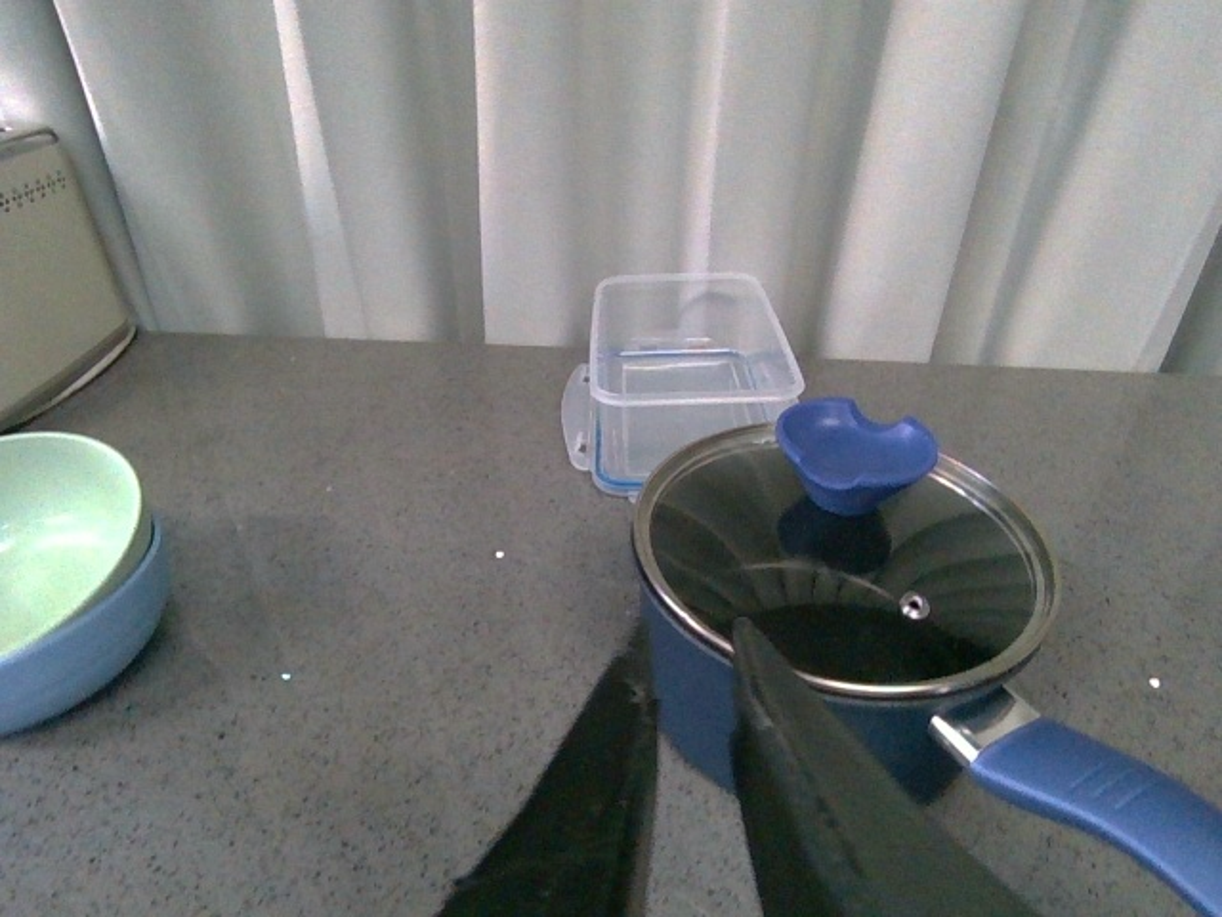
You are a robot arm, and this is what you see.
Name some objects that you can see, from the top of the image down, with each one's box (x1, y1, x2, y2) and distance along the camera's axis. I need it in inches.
- white curtain: [0, 0, 1222, 373], 23.5 in
- beige metal appliance: [0, 126, 134, 430], 23.5 in
- clear plastic container: [561, 273, 804, 497], 25.9 in
- blue bowl: [775, 397, 939, 516], 11.6 in
- light green bowl: [0, 432, 151, 659], 16.1 in
- blue bowl: [0, 520, 170, 736], 12.3 in

